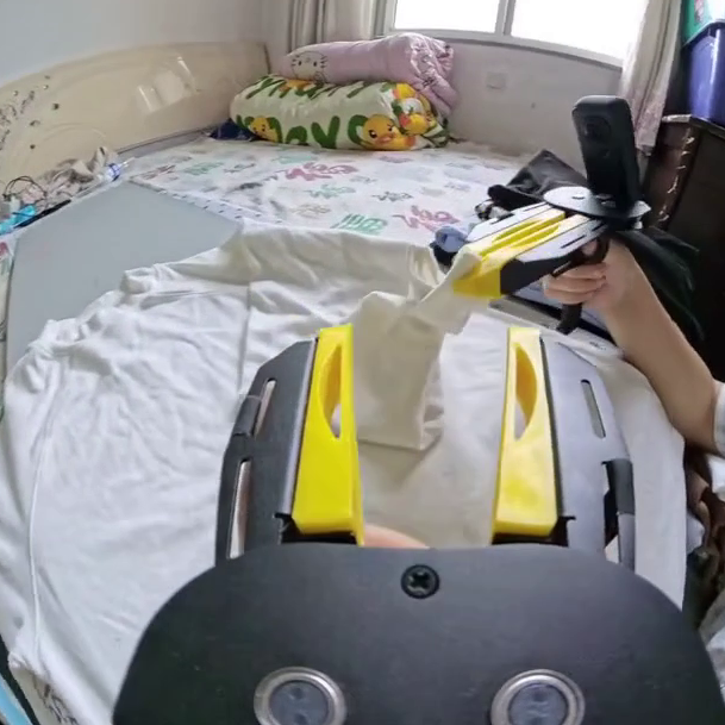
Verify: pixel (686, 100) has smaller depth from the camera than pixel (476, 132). Yes.
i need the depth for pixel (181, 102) Around 227 centimeters.
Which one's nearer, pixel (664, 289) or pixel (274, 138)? Pixel (664, 289).
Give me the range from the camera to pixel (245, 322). Around 56 centimeters.
